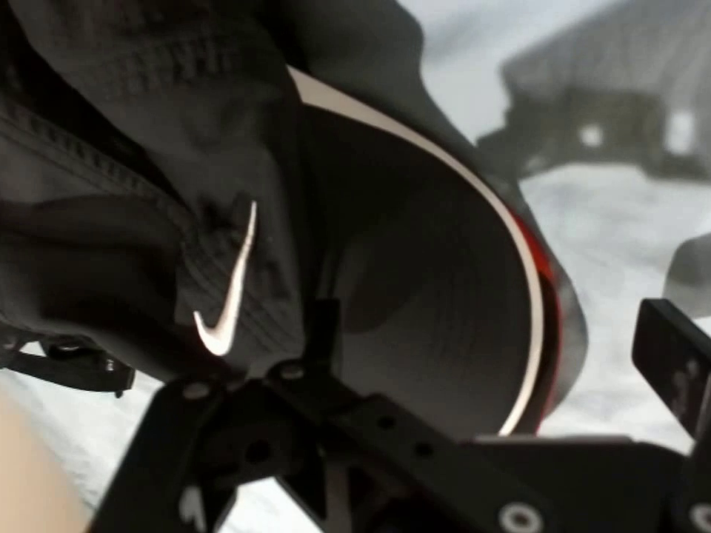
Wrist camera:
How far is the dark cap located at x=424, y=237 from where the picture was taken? about 20.7 cm
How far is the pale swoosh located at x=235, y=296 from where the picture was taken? about 19.1 cm
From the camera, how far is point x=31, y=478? about 187.8 cm
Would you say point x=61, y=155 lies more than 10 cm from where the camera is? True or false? true
